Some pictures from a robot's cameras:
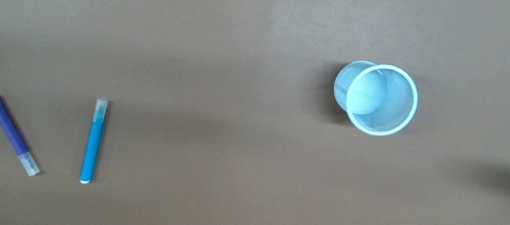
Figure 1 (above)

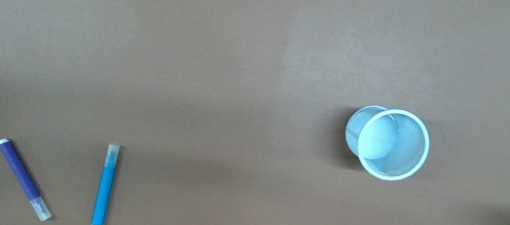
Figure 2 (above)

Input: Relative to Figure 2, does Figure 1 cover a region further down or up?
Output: down
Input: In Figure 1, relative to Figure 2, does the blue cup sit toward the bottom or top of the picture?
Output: top
